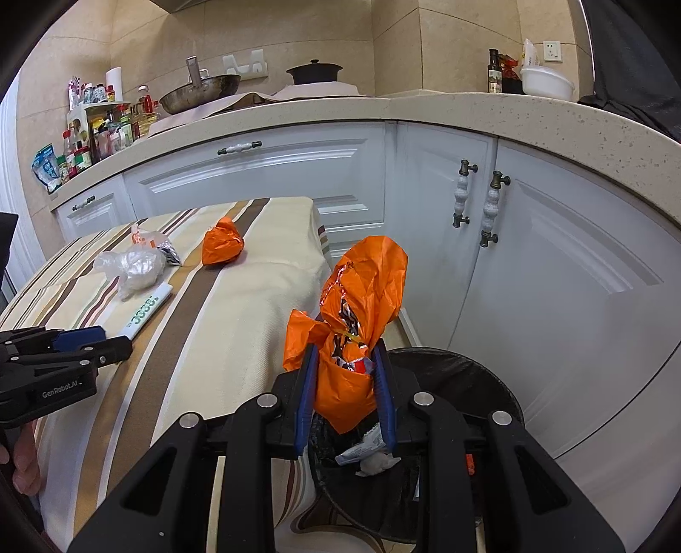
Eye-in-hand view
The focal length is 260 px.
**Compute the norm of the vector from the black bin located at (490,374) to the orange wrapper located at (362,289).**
29.7 centimeters

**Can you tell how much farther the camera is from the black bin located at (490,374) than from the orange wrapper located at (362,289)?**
18.8 centimeters

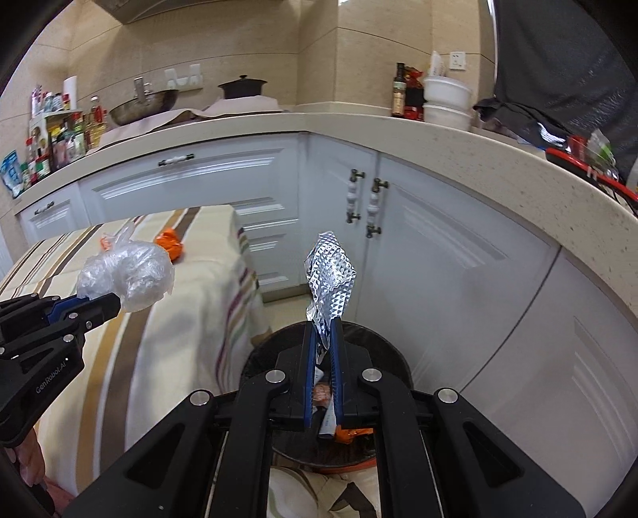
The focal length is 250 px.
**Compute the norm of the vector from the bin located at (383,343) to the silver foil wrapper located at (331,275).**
31.4 centimeters

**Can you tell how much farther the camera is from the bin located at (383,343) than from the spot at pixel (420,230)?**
5.8 centimeters

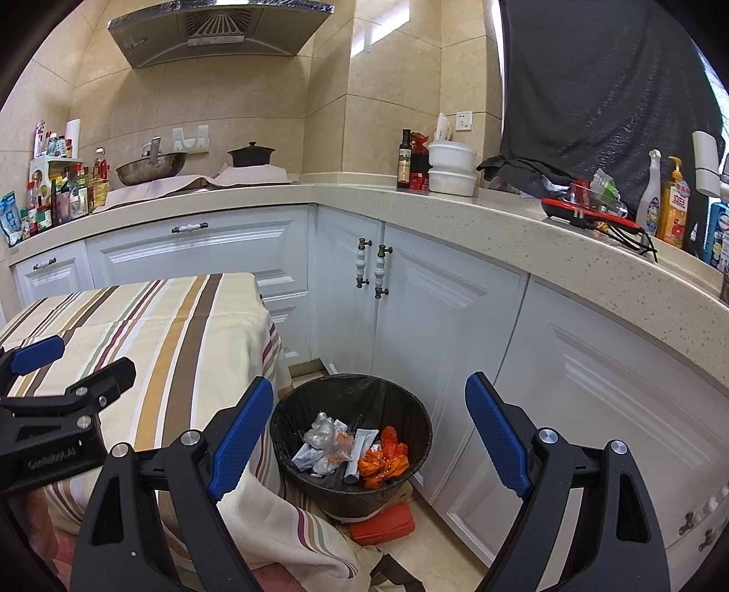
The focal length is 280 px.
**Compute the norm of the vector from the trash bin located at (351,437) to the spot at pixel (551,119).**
112.9 centimeters

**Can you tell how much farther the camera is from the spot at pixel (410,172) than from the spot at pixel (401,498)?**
39.3 centimeters

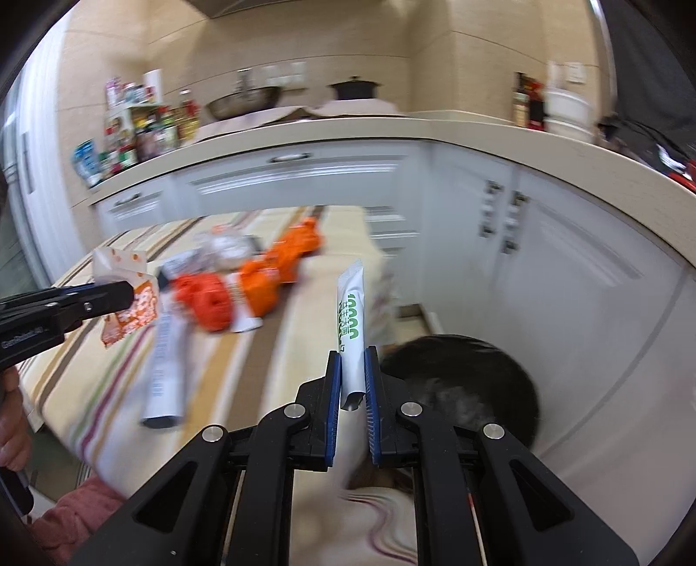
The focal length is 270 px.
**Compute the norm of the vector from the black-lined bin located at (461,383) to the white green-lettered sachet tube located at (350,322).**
40.3 centimeters

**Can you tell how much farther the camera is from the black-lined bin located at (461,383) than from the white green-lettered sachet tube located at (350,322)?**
31.4 centimeters

